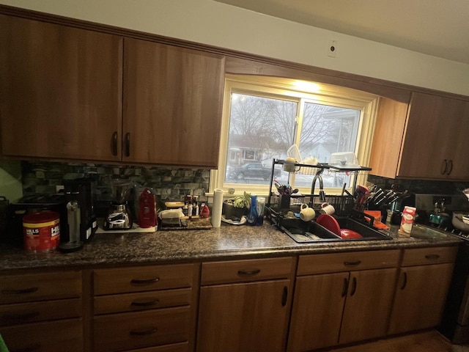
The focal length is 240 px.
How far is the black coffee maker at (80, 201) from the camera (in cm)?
130.2
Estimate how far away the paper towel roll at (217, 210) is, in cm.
171.4
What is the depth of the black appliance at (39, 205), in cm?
132.3
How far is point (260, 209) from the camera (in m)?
1.85
